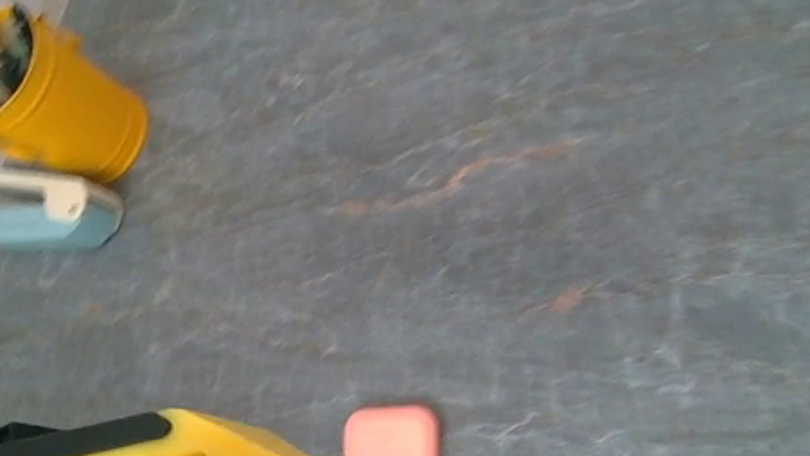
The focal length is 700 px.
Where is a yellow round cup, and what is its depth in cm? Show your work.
Location: (69, 119)
Opposite edges: (21, 84), (139, 153)
Span in pixels = √((139 − 21)² + (153 − 84)²) = 137 px
Real span ≈ 11.0 cm
Depth = focal length × real span / span in pixels = 700 × 11.0 / 137 = 56.2 cm
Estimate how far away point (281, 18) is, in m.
0.56
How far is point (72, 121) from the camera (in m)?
0.53
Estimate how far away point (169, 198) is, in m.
0.56
